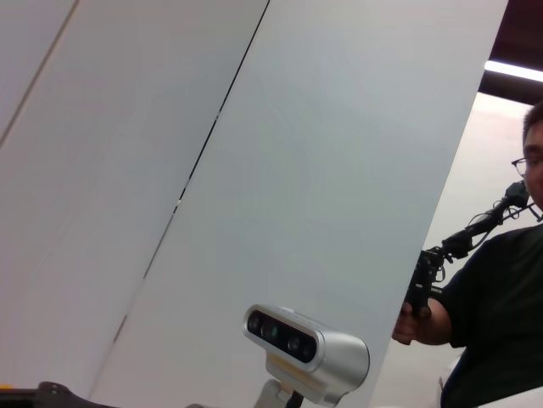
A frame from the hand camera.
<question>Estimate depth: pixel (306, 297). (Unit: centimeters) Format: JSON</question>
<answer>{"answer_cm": 80.5}</answer>
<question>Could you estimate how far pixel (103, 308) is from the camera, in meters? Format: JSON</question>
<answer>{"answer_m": 0.761}</answer>
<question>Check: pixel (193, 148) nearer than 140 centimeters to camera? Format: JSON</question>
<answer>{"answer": true}</answer>
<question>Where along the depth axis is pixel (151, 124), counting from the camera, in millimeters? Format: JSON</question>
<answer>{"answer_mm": 710}</answer>
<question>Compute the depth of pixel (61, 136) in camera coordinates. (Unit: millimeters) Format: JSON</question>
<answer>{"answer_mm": 553}</answer>
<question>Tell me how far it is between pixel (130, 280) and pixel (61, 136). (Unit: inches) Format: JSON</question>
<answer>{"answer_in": 12.6}</answer>
